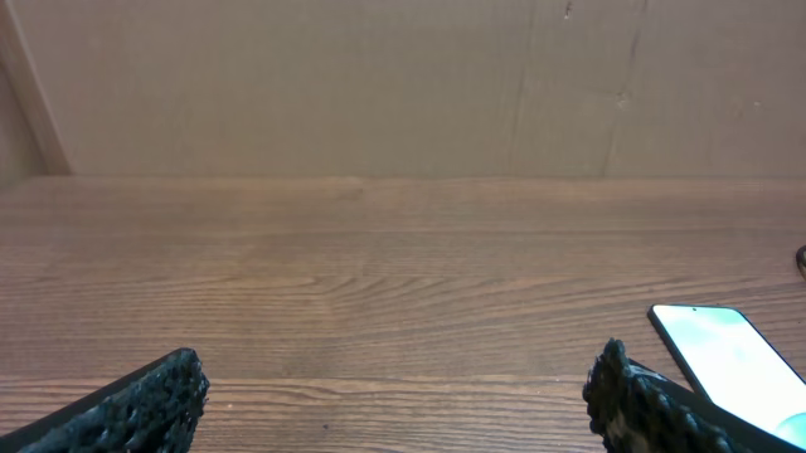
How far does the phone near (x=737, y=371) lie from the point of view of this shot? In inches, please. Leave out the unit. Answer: 11.6
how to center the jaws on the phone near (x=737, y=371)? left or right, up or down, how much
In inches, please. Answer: right: 9.6, down: 6.0
